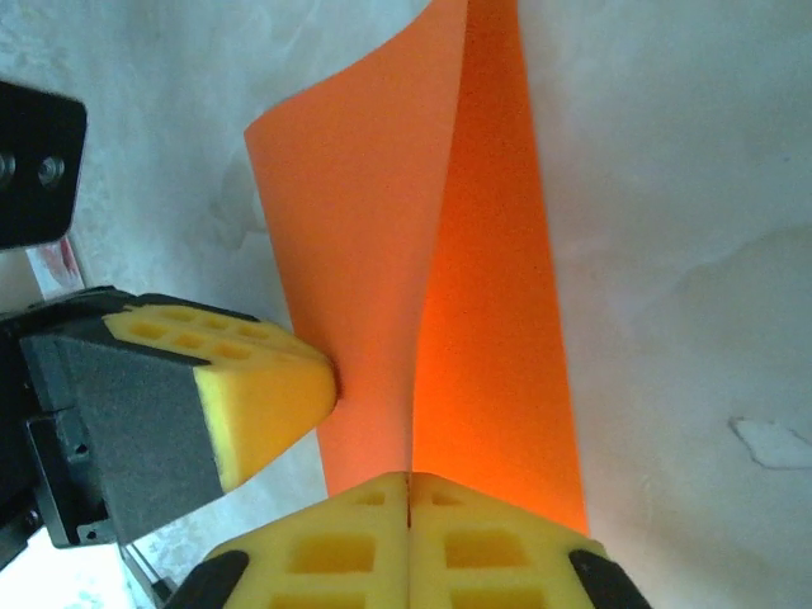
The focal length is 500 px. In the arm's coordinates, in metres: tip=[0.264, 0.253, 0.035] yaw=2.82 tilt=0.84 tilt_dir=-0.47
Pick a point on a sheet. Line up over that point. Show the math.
Sheet: at (369, 216)
Going straight down, the gripper lands at: (485, 450)
Gap right in the picture ≈ -0.039 m
Gap up in the picture ≈ 0.046 m
Picture right, in the arm's axes = (cos(yaw), sin(yaw)) = (cos(2.82), sin(2.82)) = (-0.949, 0.316)
Picture up, in the arm's axes = (-sin(yaw), cos(yaw)) = (-0.316, -0.949)
Move = gap right × picture right + gap up × picture up = -0.039 × (-0.949, 0.316) + 0.046 × (-0.316, -0.949) = (0.022, -0.056) m
New position = tip + move = (0.264, 0.253) + (0.022, -0.056) = (0.286, 0.197) m
Distance to move = √(0.022² + (-0.056)²) = 0.060 m
Lined up to begin with (within 0.02 m)? 0.060 ≥ 0.02, so no
